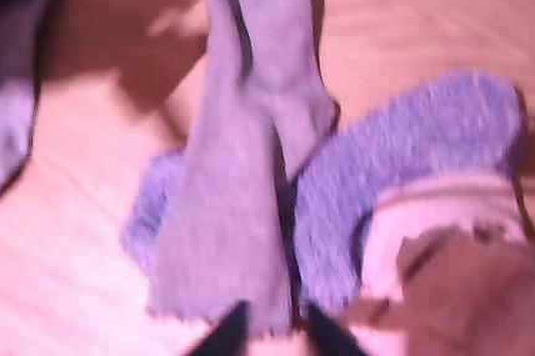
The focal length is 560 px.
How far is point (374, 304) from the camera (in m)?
0.26
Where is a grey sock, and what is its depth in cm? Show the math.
Pixel: (265, 105)
Opposite edges: (200, 110), (326, 132)
Span in pixels = sqrt((326 - 200)**2 + (132 - 110)**2) = 128 px
True span ~ 7.1 cm
Depth = focal length * true span / span in pixels = 560 * 7.1 / 128 = 31.1 cm
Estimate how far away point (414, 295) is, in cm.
24.8
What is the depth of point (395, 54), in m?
0.32
